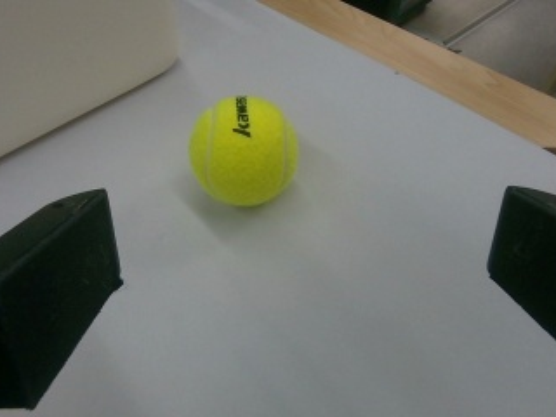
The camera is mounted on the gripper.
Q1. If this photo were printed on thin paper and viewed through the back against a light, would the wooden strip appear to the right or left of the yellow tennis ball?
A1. left

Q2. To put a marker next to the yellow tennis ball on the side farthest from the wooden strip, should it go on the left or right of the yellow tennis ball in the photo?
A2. left

